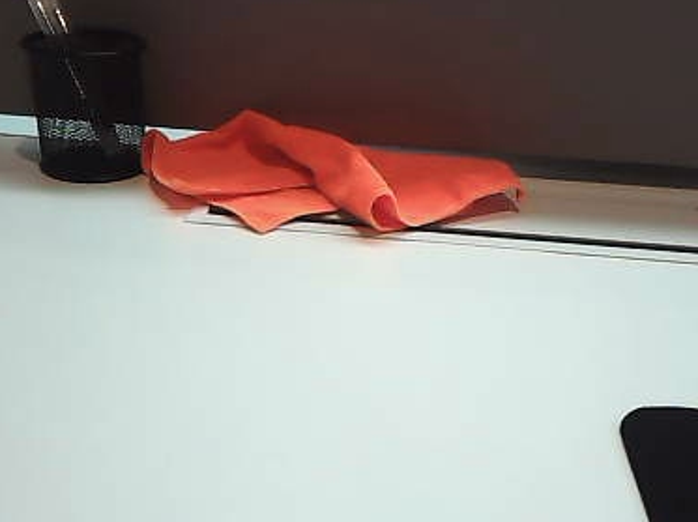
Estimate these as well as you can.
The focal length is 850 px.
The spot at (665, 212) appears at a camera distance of 26.3 inches.
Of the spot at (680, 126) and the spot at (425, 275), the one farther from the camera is the spot at (680, 126).
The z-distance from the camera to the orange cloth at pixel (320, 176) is 25.4 inches.
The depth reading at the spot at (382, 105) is 27.8 inches.
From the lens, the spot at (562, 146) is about 27.7 inches away.
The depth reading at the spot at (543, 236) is 24.2 inches.
